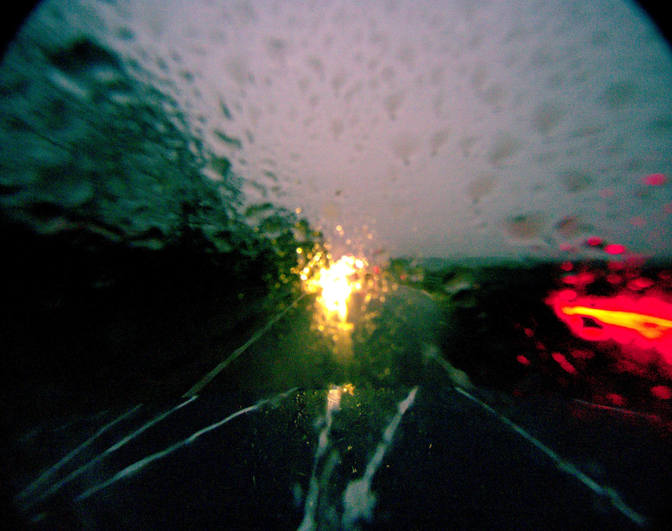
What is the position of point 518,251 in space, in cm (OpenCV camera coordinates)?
(188, -17, 245)

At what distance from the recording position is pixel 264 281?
23591 mm

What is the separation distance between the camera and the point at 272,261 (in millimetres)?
27714

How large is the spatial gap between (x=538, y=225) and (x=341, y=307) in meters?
7.74

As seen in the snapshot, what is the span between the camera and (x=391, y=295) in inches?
497

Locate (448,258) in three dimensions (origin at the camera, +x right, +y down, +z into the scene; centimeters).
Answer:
(105, -9, 223)

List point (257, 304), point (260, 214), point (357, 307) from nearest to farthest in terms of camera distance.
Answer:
point (357, 307) < point (257, 304) < point (260, 214)

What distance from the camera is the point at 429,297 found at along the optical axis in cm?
1237

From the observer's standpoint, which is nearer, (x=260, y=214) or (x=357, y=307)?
(x=357, y=307)

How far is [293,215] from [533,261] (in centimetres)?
5057

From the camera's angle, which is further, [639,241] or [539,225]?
[539,225]

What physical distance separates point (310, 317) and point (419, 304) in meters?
4.66

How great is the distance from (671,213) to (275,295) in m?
15.3

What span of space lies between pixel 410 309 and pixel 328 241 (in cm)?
7118

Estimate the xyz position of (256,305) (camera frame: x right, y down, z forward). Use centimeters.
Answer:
(-403, 184, 1171)

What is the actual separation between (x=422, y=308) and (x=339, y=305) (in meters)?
3.26

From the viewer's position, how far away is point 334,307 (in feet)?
30.9

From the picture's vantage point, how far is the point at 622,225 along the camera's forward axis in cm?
162

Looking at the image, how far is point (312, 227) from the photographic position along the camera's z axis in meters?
51.9

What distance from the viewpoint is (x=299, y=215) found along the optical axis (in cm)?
5198

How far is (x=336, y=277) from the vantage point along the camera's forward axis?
94.6ft

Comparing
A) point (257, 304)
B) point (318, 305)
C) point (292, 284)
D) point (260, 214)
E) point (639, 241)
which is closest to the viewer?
point (639, 241)

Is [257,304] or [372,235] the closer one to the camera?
[372,235]
